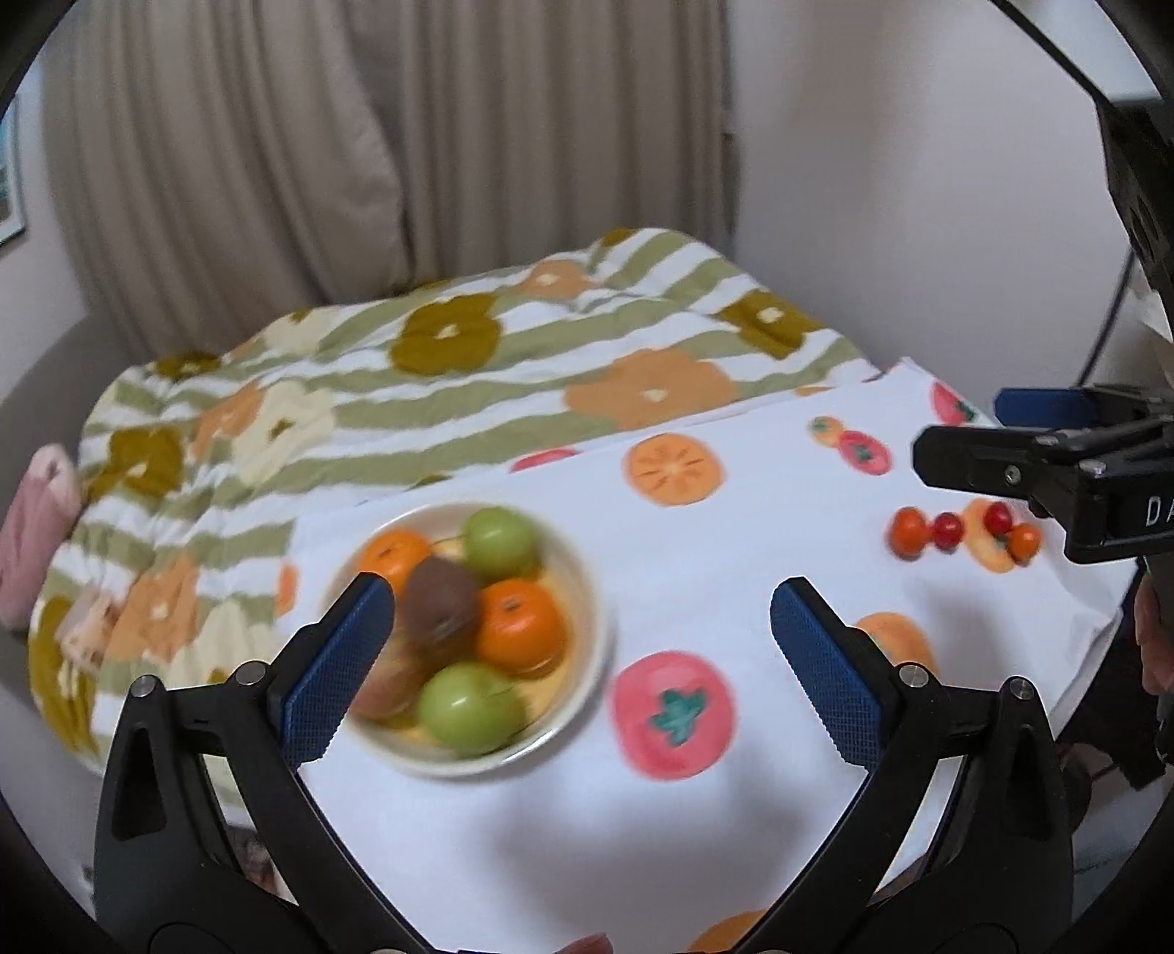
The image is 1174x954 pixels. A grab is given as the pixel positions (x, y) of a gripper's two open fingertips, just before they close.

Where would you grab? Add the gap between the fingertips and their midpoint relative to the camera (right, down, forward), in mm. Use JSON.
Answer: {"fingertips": [[877, 519], [929, 561]], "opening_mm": 61, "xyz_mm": [260, 74, 294]}

